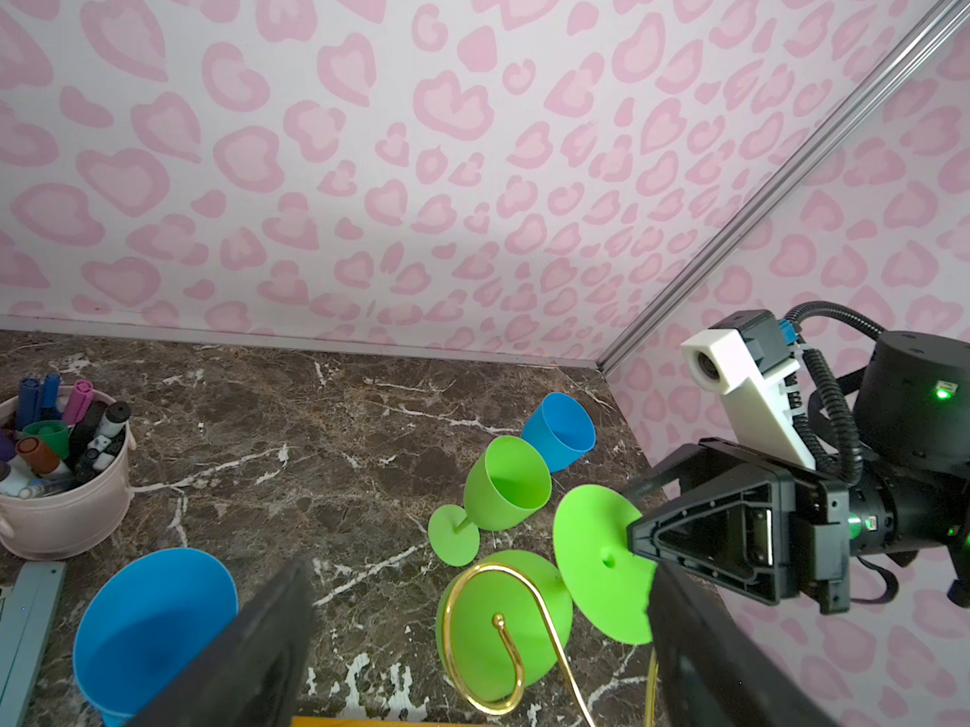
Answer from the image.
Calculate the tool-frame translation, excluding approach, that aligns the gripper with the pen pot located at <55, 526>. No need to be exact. Move 0.33 m to the left and 0.19 m down.
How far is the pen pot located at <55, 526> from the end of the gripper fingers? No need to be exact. The gap is 0.43 m.
